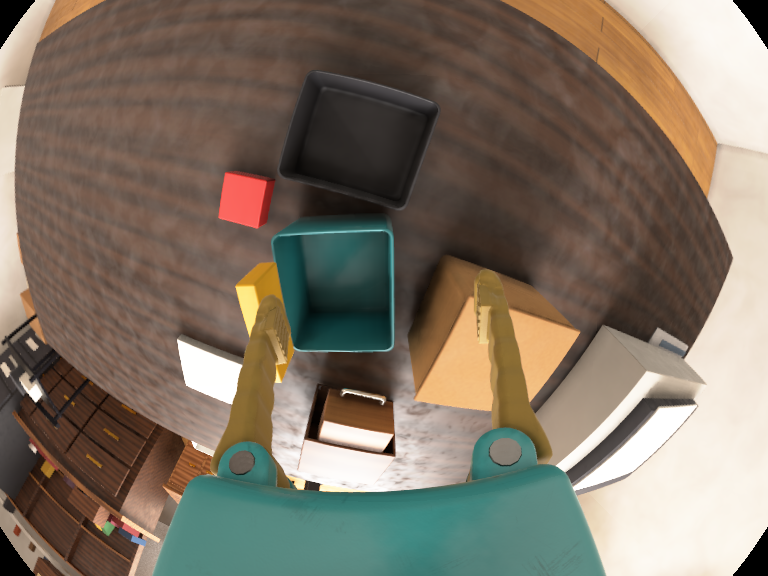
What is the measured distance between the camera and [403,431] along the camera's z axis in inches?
20.01

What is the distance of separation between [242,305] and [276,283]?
0.04m

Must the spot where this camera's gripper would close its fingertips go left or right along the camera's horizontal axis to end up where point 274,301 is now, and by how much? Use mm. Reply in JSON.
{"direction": "left", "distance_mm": 66}

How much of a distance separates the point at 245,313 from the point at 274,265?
52mm

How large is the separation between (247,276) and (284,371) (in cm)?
9.7

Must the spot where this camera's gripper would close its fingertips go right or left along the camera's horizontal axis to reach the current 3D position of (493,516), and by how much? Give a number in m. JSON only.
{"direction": "right", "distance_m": 0.025}

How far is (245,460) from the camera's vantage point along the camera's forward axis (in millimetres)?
63

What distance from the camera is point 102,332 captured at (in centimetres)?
41.3

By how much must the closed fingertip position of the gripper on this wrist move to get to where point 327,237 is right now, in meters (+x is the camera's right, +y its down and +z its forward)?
(-0.068, -0.074, 0.159)

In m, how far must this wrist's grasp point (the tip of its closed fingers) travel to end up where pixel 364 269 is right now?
0.18

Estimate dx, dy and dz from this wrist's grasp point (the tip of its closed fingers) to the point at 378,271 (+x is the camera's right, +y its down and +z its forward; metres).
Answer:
(-0.003, -0.032, 0.179)

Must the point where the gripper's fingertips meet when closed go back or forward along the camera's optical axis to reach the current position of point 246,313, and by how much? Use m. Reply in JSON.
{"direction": "forward", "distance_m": 0.020}

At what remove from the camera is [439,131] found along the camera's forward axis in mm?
283

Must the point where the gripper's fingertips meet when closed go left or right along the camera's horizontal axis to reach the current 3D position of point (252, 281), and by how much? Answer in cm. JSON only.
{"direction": "left", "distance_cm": 9.6}

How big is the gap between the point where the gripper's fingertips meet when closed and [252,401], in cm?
10.3

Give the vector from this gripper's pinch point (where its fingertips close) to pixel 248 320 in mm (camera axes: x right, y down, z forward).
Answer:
(-105, 16, 22)

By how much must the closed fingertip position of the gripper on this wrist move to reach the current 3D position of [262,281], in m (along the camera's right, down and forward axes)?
(-0.092, -0.015, 0.024)

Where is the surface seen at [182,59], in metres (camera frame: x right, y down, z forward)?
(-0.289, -0.328, 0.213)

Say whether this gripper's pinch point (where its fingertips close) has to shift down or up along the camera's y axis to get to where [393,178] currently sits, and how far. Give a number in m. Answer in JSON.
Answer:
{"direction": "up", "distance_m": 0.140}

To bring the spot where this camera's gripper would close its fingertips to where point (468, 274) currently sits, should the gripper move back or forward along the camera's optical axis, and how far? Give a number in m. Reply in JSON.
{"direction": "forward", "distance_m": 0.117}
